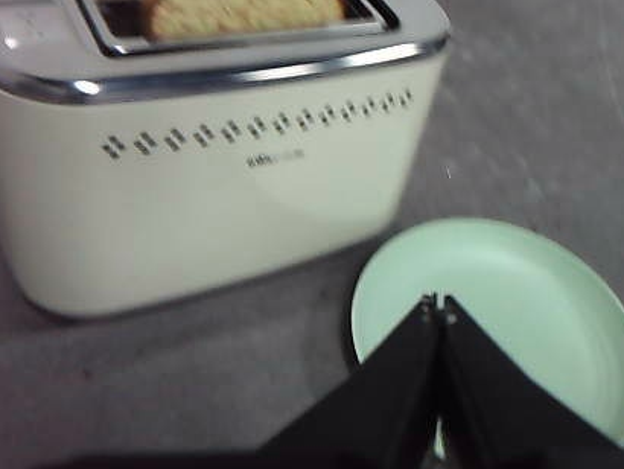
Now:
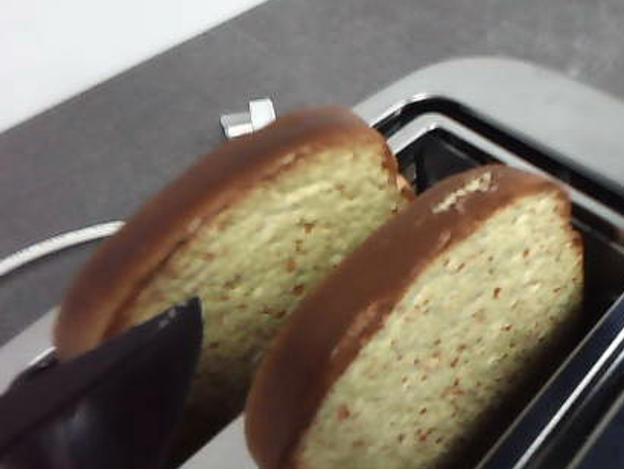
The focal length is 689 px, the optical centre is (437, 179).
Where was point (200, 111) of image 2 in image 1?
out of view
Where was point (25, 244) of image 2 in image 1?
out of view
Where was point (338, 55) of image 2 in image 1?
out of view
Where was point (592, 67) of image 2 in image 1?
[481, 56]
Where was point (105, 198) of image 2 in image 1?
out of view
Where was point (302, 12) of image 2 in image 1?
out of view
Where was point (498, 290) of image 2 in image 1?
out of view
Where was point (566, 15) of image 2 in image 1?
[484, 24]
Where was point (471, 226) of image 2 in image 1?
out of view
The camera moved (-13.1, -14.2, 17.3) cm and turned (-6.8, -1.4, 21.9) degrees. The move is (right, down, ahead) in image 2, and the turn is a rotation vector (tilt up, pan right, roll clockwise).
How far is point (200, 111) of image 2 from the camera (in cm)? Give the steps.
In image 1: out of view, so can't triangulate
Depth ≈ 54.3 cm
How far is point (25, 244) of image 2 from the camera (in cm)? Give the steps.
In image 1: out of view, so can't triangulate
Depth ≈ 46.1 cm
